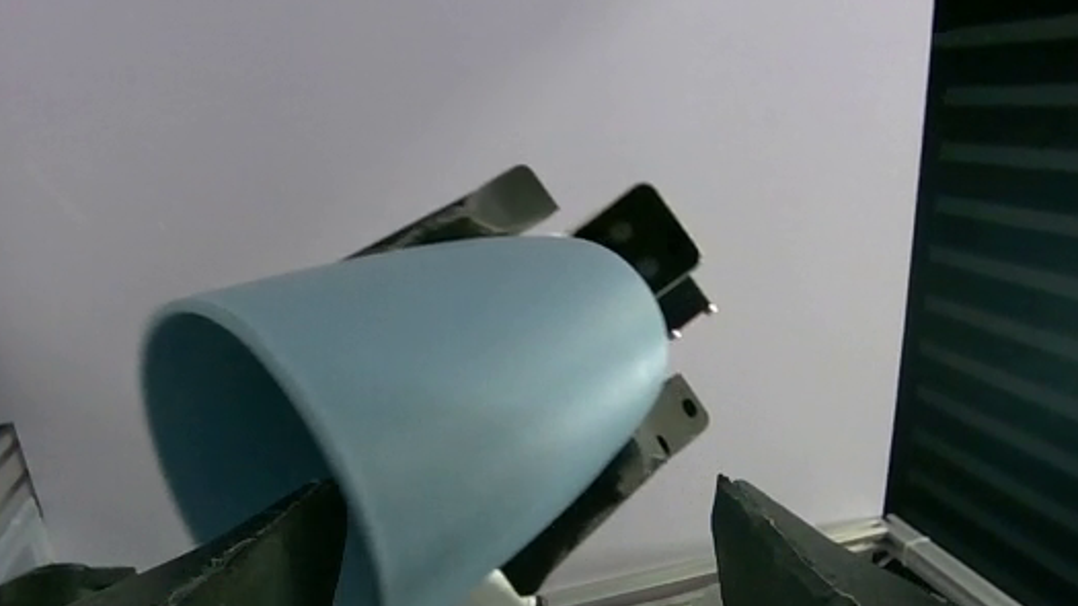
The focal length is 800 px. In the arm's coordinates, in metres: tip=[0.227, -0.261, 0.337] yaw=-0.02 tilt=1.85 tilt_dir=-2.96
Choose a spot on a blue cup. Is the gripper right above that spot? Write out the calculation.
Blue cup: pixel (463, 383)
Going straight down, the gripper lands at: (485, 540)
Error right in the picture: about -0.014 m
Error up in the picture: about -0.025 m, ignoring height (the point only appears above the landing spot because of the viewpoint)
Picture right, in the arm's axes = (cos(yaw), sin(yaw)) = (cos(-0.02), sin(-0.02)) = (1.000, -0.020)
Picture up, in the arm's axes = (-sin(yaw), cos(yaw)) = (0.020, 1.000)
Move = error right * picture right + error up * picture up = -0.014 * (1.000, -0.020) + (-0.025) * (0.020, 1.000) = (-0.015, -0.025) m
Goal = tip + move = (0.227, -0.261) + (-0.015, -0.025) = (0.212, -0.286) m
Distance to move = sqrt((-0.015)^2 + (-0.025)^2) = 0.029 m
Lined up (within 0.02 m)? 0.029 >= 0.02, so no
